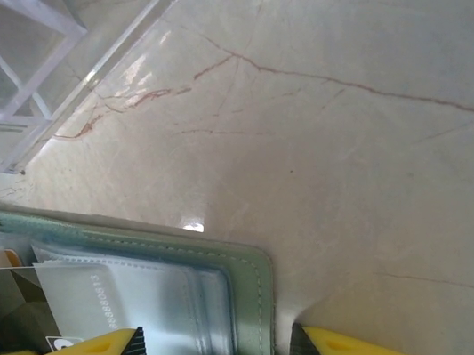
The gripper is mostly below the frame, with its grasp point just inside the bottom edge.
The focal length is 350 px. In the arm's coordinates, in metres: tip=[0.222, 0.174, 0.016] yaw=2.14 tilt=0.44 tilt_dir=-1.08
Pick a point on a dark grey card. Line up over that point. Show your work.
Dark grey card: pixel (12, 308)
Going straight down, the gripper lands at: (227, 330)
Error right in the picture ~ -0.074 m
Error up in the picture ~ -0.006 m (measured parallel to the ground, though from here the point appears above the landing spot)
Picture right, in the arm's axes = (cos(yaw), sin(yaw)) = (cos(2.14), sin(2.14)) = (-0.539, 0.842)
Picture up, in the arm's axes = (-sin(yaw), cos(yaw)) = (-0.842, -0.539)
Move = error right * picture right + error up * picture up = -0.074 * (-0.539, 0.842) + (-0.006) * (-0.842, -0.539) = (0.045, -0.059) m
New position = tip + move = (0.222, 0.174) + (0.045, -0.059) = (0.267, 0.115) m
Distance to move = sqrt(0.045**2 + (-0.059)**2) = 0.074 m
Lined up before the move (within 0.02 m)? 0.074 >= 0.02, so no
